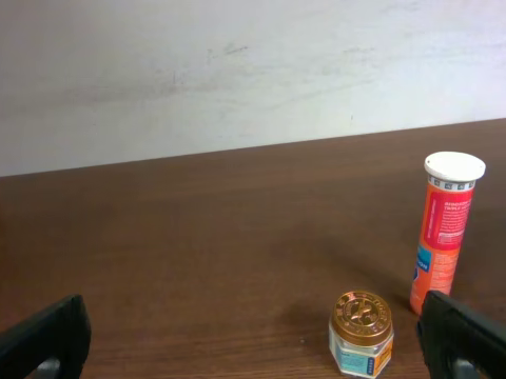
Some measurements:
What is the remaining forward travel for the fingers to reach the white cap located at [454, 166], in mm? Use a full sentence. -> The forward distance from the fingertips along the gripper's axis to the white cap located at [454, 166] is 133 millimeters.
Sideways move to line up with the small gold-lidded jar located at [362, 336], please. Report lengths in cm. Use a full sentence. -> The sideways correction needed to align the end effector with the small gold-lidded jar located at [362, 336] is 6.6 centimeters right.
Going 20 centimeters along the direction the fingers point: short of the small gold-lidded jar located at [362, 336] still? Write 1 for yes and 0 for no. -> 0
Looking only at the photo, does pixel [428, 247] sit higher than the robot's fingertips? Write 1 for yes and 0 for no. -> 1.
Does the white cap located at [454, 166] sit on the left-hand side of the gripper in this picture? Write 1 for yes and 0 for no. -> 0
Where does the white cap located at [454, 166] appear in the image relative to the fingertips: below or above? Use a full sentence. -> The white cap located at [454, 166] appears above the fingertips in the image.
